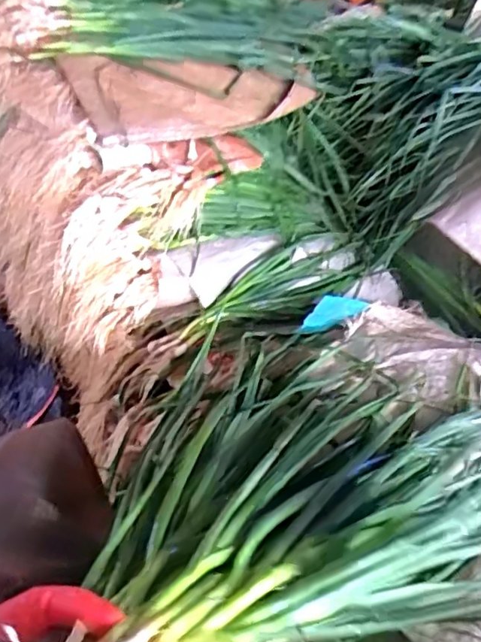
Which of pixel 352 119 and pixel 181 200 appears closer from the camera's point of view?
pixel 181 200

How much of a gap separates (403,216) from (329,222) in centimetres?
14.2

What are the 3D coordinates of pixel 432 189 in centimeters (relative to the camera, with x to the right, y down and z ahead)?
(34.9, -23.8, 99.4)

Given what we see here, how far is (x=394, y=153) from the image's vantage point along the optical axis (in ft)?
3.382

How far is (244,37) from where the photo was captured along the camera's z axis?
1.015 meters

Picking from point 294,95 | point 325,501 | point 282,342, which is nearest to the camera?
point 325,501

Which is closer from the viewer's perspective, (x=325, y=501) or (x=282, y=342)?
(x=325, y=501)

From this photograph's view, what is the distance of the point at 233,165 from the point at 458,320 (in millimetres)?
504

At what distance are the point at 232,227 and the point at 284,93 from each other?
0.303 metres

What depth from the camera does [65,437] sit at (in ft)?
1.776

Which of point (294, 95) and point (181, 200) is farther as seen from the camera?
point (294, 95)

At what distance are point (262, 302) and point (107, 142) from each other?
33.5 centimetres

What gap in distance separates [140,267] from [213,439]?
35.4cm

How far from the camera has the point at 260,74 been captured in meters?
1.008

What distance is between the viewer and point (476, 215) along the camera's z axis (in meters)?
0.894

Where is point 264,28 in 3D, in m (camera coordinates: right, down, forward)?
(0.046, -0.548, 1.027)

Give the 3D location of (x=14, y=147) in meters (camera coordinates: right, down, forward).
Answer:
(-0.376, -0.288, 0.909)

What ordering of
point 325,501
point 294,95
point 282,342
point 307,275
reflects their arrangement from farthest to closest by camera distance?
1. point 294,95
2. point 307,275
3. point 282,342
4. point 325,501

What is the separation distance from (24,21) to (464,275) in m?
0.854

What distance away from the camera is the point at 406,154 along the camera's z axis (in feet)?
3.308

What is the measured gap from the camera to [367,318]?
0.788 meters

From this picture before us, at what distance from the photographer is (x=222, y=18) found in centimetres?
99.9

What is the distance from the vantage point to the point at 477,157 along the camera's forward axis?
0.937 meters
